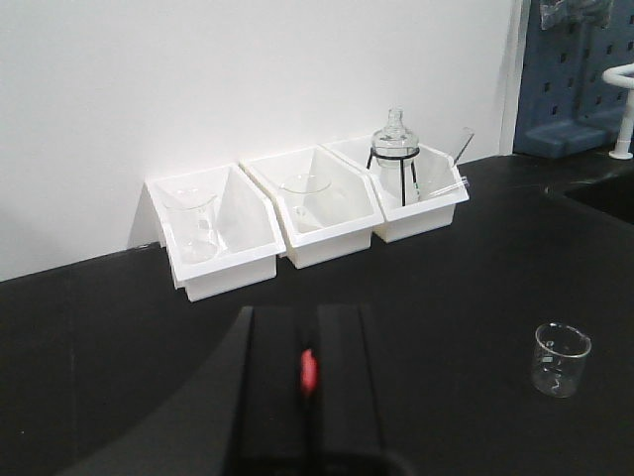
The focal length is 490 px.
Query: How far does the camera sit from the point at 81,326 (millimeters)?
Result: 651 mm
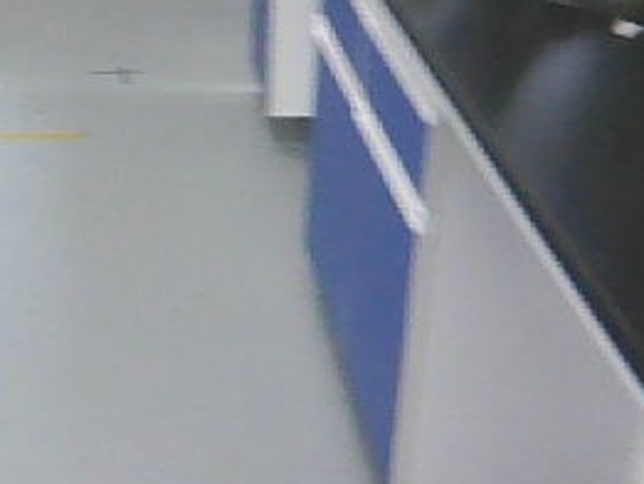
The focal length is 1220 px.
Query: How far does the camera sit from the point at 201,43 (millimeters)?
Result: 3630 mm
